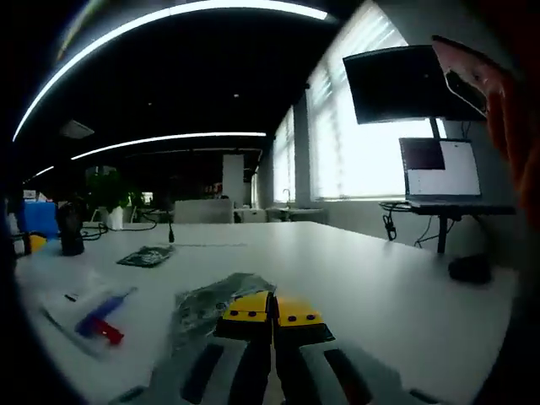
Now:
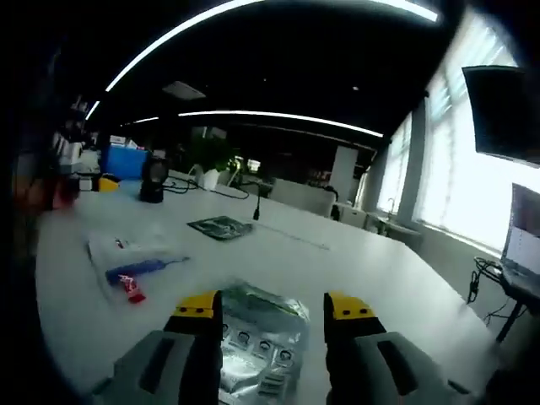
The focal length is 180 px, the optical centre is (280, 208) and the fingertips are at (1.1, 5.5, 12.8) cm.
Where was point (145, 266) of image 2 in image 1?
[105, 307]
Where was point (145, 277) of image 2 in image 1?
[111, 316]
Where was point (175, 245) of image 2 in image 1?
[116, 284]
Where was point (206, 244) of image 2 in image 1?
[141, 274]
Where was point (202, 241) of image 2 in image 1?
[137, 273]
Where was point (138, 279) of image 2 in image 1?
[107, 321]
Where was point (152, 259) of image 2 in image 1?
[107, 299]
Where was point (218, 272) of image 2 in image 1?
[166, 292]
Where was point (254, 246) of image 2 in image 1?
[182, 263]
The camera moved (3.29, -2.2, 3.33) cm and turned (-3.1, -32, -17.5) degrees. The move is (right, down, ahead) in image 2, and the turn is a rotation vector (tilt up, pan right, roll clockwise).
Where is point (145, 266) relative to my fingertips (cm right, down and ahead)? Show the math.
Same point in image 1: (105, 307)
Lens distortion: too large to triangulate
Depth by eye ~ 16.7 cm
Right of the camera ~ -16.8 cm
Down from the camera ~ 7.2 cm
Offset = (right, down, depth) - fingertips = (-16.8, 7.2, 16.7) - (1.1, 5.5, 12.8) = (-17.9, 1.7, 3.9) cm
Would closing now pinch that exact spot? no
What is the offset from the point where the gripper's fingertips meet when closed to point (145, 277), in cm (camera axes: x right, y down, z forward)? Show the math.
Same point in image 1: (111, 316)
Lens distortion: too large to triangulate
Depth by eye ~ 15.2 cm
Right of the camera ~ -15.6 cm
Down from the camera ~ 8.0 cm
Offset = (right, down, depth) - fingertips = (-15.6, 8.0, 15.2) - (1.1, 5.5, 12.8) = (-16.7, 2.5, 2.4) cm
Would closing now pinch that exact spot? no
